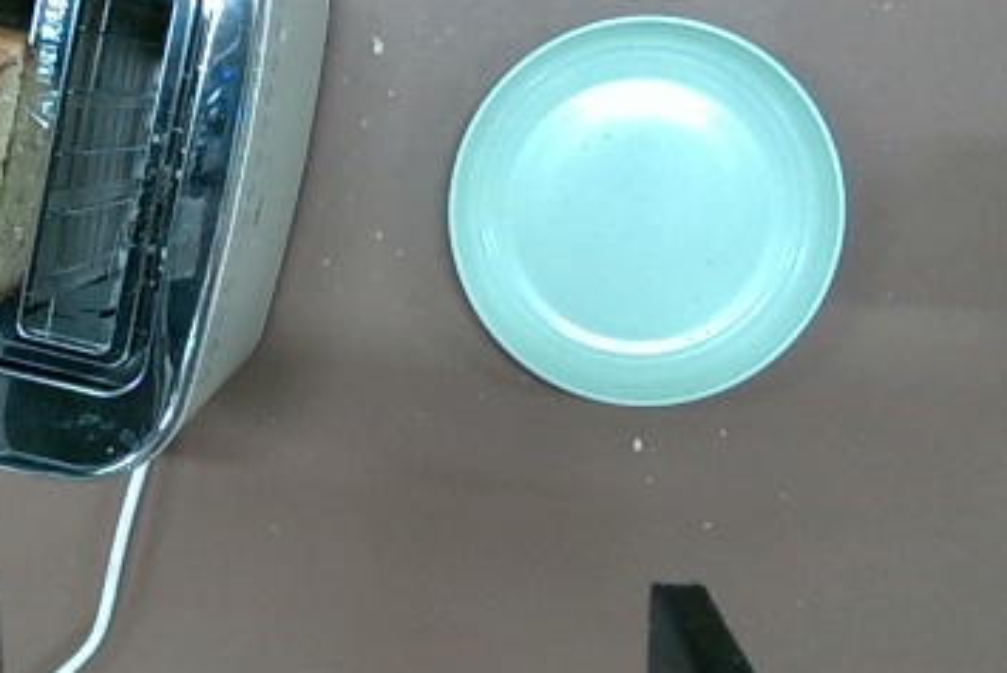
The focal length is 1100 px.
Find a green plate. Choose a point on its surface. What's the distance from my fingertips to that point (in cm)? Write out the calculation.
Where the fingertips would meet: pixel (329, 607), depth ≈ 16.4 cm
Green plate: pixel (651, 171), depth ≈ 57.3 cm
Forward = object depth − fingertip depth = 57.3 − 16.4 = 40.9 cm
Right of the fingertips ≈ 14.2 cm
Down from the fingertips ≈ -7.2 cm
Distance = √(forward² + right² + down²) = √(40.9² + 14.2² + (-7.2)²) = 43.9 cm
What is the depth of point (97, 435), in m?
0.42
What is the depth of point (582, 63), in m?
0.56
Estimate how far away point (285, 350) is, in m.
0.60
